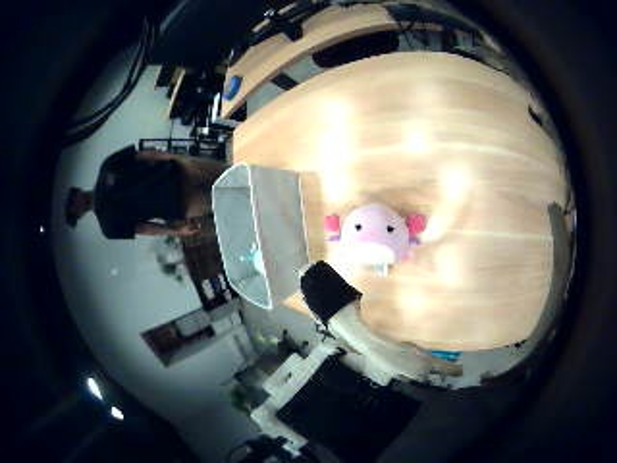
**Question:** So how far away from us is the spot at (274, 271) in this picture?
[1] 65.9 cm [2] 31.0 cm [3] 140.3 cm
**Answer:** [2]

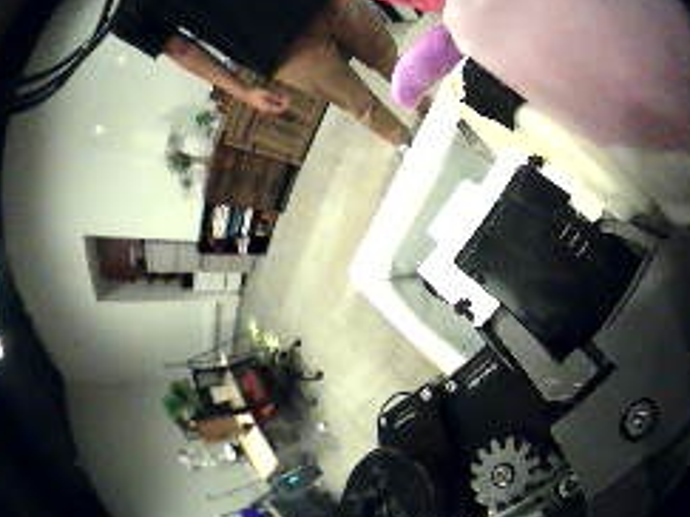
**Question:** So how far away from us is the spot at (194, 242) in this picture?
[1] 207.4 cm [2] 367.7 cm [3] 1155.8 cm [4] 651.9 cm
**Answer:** [1]

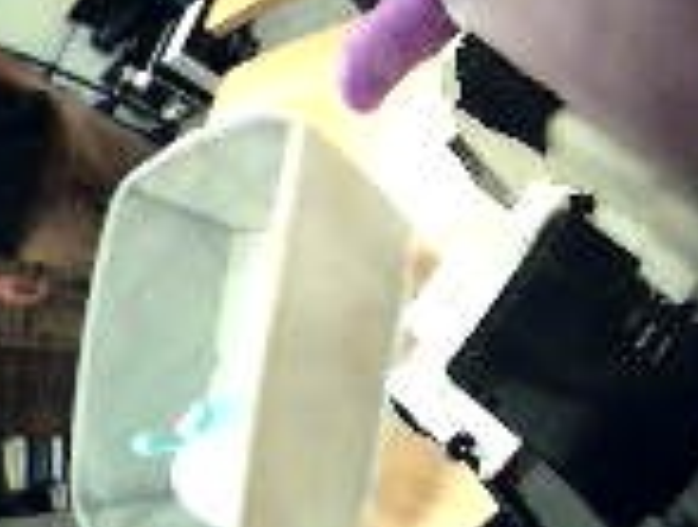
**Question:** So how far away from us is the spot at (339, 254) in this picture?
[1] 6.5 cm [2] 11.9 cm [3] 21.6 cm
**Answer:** [3]

